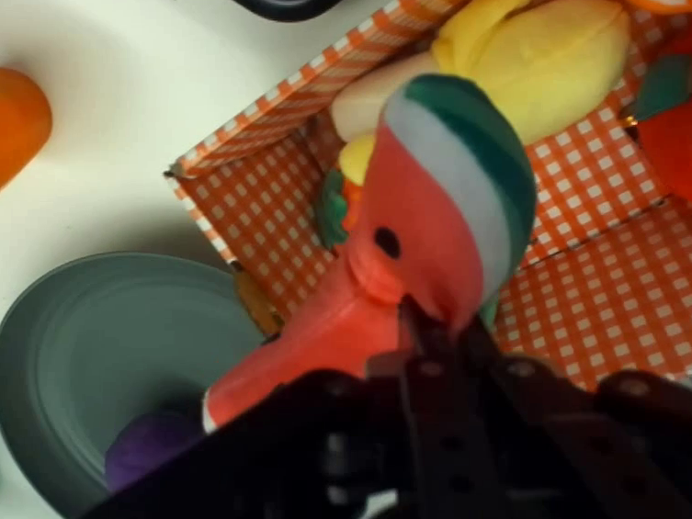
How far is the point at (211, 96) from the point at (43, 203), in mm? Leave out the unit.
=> 130
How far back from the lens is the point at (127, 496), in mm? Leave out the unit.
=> 92
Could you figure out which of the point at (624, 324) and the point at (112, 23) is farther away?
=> point at (112, 23)
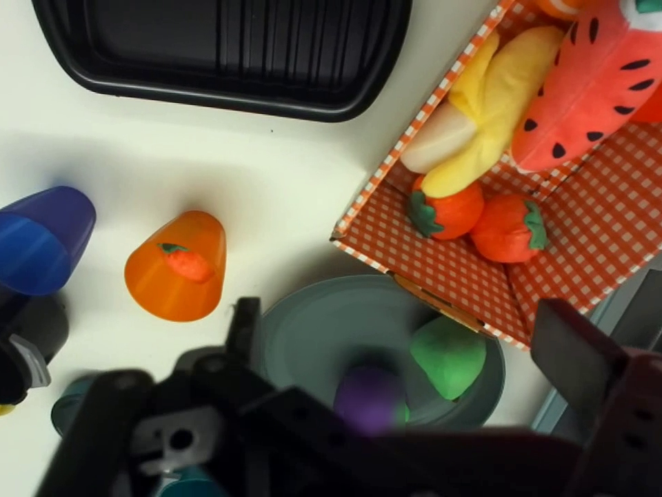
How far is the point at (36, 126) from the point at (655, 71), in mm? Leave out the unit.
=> 428
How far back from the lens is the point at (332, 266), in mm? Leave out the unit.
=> 467
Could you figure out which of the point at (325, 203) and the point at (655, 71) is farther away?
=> point at (325, 203)
